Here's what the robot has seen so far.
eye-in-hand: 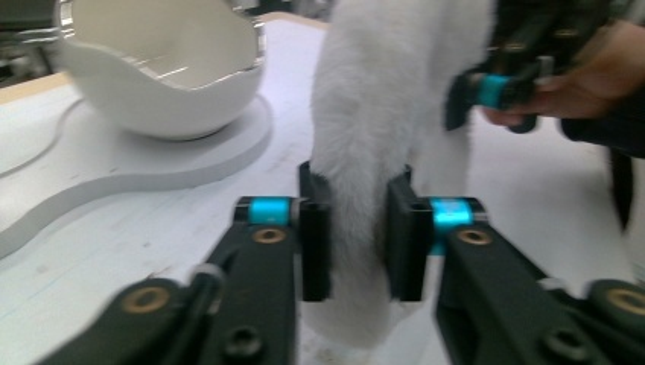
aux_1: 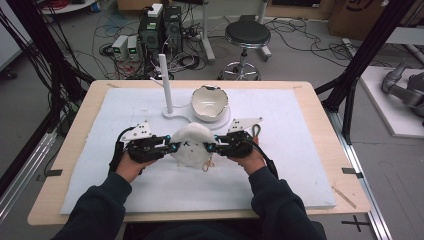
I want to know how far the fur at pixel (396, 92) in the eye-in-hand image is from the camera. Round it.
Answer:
9 cm
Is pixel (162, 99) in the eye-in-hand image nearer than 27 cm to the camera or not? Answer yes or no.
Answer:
Yes
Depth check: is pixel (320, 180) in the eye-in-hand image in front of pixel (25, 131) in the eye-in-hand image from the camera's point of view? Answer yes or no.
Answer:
Yes
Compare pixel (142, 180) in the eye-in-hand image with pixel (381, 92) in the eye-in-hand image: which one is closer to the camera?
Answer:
Pixel (381, 92) in the eye-in-hand image
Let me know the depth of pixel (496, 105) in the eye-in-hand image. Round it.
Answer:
16 cm
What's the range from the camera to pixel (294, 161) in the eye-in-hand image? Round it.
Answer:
28 cm
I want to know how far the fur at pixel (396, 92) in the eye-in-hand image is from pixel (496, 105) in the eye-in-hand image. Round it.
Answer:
9 cm
